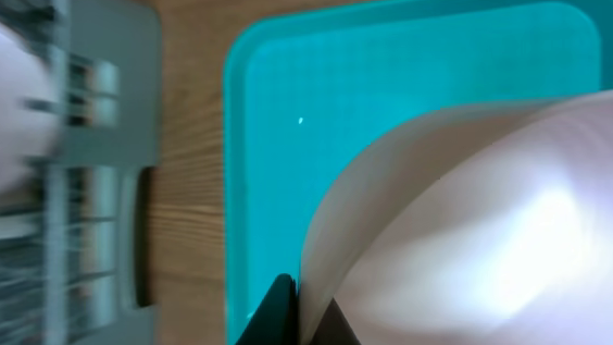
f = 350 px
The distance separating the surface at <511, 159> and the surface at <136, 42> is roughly 14.0in.
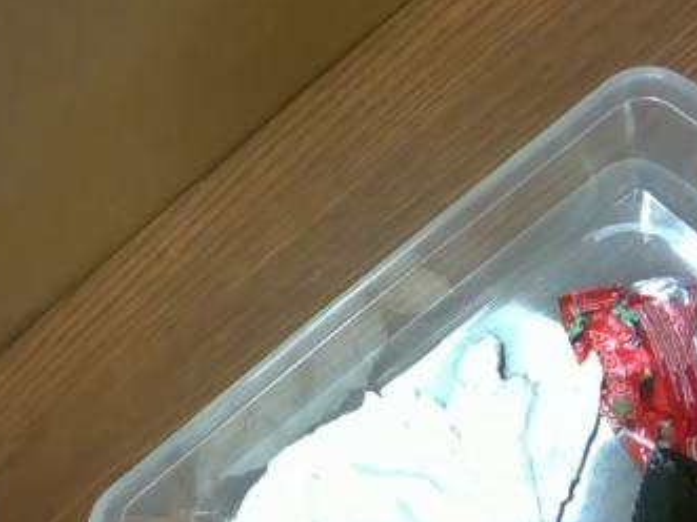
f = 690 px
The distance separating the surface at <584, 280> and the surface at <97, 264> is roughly 12.7in.
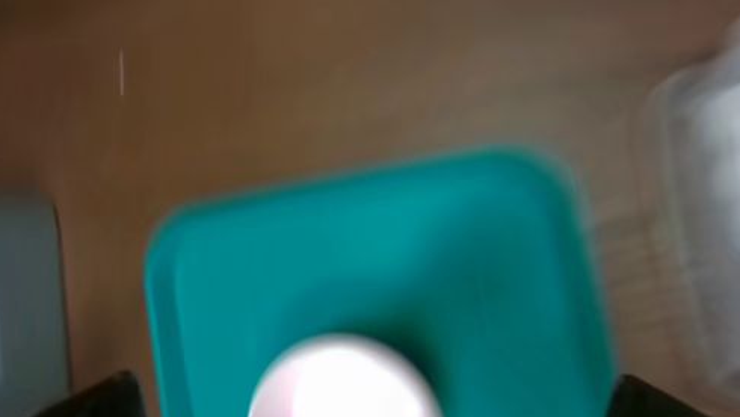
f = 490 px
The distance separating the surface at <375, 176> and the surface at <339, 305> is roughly 3.5in.
